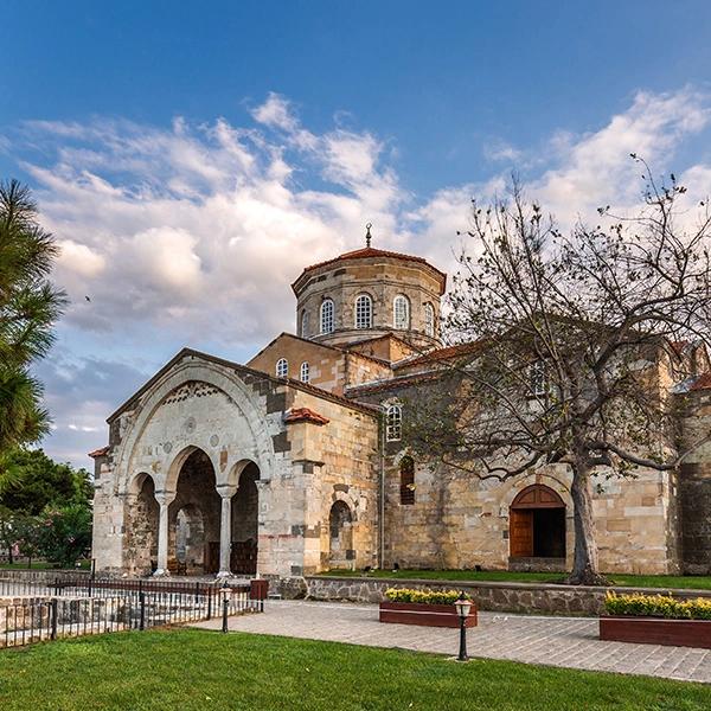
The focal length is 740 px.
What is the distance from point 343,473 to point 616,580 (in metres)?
9.39

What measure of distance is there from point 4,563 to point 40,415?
101 feet

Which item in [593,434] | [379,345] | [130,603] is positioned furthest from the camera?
[379,345]

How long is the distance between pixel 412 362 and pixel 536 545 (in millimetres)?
8234

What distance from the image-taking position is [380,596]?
19.4 meters

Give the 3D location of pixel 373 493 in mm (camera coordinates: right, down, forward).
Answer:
(646, 4852, 25844)

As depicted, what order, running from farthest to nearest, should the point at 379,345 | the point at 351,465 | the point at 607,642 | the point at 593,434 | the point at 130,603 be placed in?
1. the point at 379,345
2. the point at 351,465
3. the point at 593,434
4. the point at 130,603
5. the point at 607,642

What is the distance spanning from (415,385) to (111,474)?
41.0ft

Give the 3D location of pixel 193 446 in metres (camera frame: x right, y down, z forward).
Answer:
(-5.78, 3.24, 26.30)

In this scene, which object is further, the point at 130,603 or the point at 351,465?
the point at 351,465

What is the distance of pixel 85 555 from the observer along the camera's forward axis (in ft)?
108

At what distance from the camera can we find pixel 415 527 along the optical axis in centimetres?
2502

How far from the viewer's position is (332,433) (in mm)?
24156

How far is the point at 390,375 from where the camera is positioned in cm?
2925

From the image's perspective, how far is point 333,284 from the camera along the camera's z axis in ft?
106

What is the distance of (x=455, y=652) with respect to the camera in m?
11.6

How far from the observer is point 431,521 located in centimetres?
2467

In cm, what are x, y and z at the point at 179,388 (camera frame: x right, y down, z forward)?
(-647, 120, 2705)

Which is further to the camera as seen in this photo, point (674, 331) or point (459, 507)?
point (459, 507)

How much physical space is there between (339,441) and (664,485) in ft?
32.8

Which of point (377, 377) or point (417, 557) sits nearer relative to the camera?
point (417, 557)

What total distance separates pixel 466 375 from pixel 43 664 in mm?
12633

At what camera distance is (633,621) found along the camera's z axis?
41.6 ft
